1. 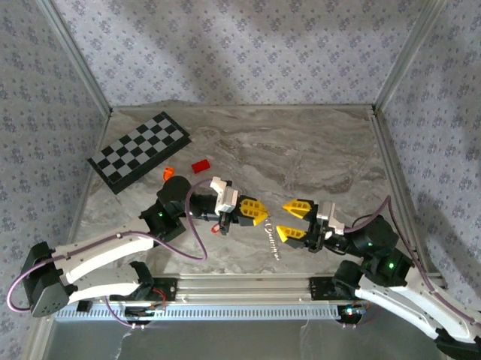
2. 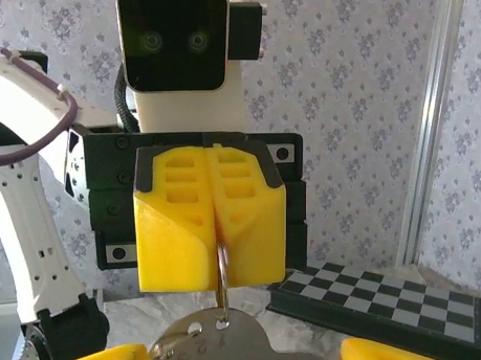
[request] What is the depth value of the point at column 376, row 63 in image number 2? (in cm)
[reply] about 87.6 centimeters
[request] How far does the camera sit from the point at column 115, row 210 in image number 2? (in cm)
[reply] about 18.5 centimeters
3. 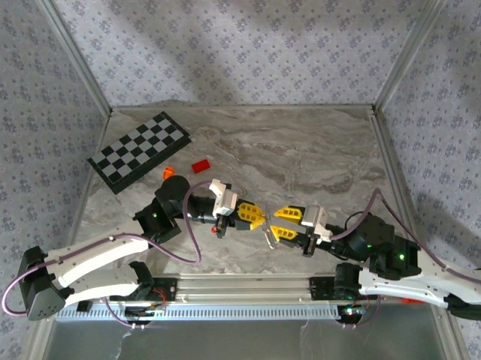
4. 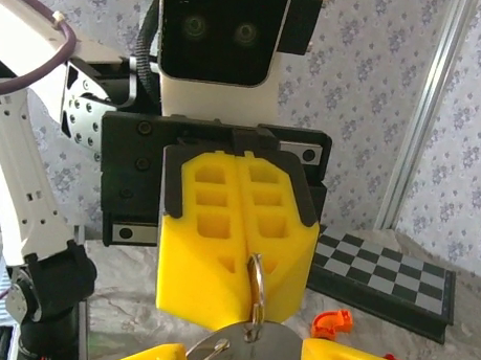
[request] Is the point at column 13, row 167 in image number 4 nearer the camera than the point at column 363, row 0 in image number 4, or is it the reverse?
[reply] the point at column 13, row 167 in image number 4
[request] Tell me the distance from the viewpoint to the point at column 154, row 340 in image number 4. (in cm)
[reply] about 54.8 centimeters
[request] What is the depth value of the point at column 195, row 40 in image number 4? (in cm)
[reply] about 15.0 centimeters
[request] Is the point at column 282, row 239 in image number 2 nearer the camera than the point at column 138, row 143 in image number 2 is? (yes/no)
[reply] yes
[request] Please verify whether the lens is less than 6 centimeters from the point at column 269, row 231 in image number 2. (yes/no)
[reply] no
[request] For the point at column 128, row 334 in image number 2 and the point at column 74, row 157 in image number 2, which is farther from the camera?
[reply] the point at column 128, row 334 in image number 2
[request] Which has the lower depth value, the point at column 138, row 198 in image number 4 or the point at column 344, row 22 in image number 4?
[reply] the point at column 138, row 198 in image number 4
